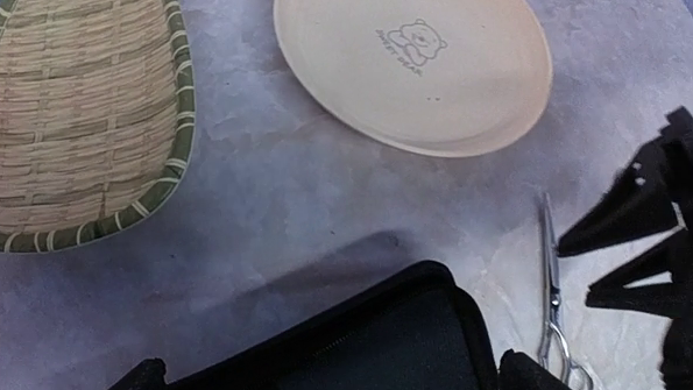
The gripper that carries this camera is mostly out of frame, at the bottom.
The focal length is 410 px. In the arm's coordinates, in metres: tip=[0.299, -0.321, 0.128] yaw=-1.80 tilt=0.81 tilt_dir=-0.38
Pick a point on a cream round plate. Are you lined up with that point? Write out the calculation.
Cream round plate: at (414, 42)
Spot straight below the gripper: (304, 357)
Error right in the picture ≈ 0.080 m
Error up in the picture ≈ 0.199 m
Picture right, in the arm's axes = (cos(yaw), sin(yaw)) = (cos(-1.80), sin(-1.80)) = (-0.227, -0.974)
Picture up, in the arm's axes = (-sin(yaw), cos(yaw)) = (0.974, -0.227)
Move = error right × picture right + error up × picture up = 0.080 × (-0.227, -0.974) + 0.199 × (0.974, -0.227) = (0.176, -0.123) m
Goal = tip + move = (0.299, -0.321) + (0.176, -0.123) = (0.475, -0.444) m
Distance to move = √(0.176² + (-0.123)²) = 0.215 m
Lined up (within 0.02 m)? 0.215 ≥ 0.02, so no
